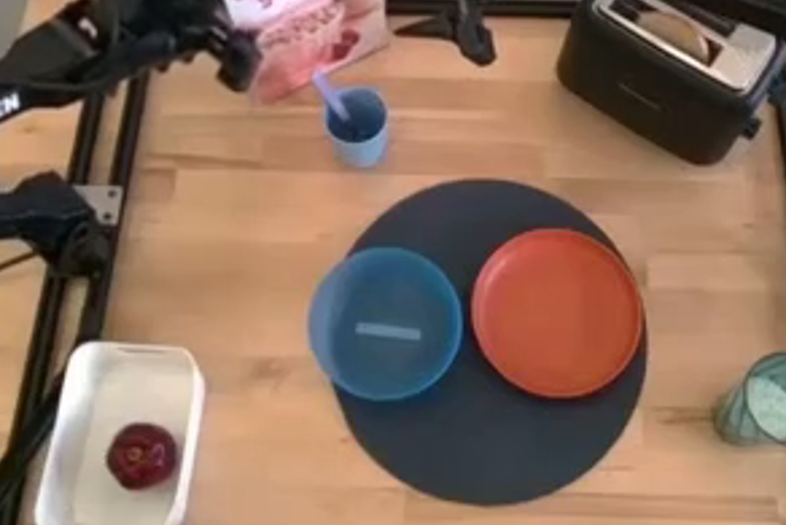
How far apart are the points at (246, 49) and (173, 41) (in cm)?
7.6
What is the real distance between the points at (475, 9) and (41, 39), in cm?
40.8
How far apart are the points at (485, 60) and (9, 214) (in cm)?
50.5
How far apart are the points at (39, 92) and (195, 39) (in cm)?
18.9
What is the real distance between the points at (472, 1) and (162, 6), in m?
0.301
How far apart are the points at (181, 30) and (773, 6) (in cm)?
57.3
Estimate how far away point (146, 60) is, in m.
0.859
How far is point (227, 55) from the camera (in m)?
0.926
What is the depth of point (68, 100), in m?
0.800
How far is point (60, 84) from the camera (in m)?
0.777
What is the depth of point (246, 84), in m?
0.936
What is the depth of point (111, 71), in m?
0.811
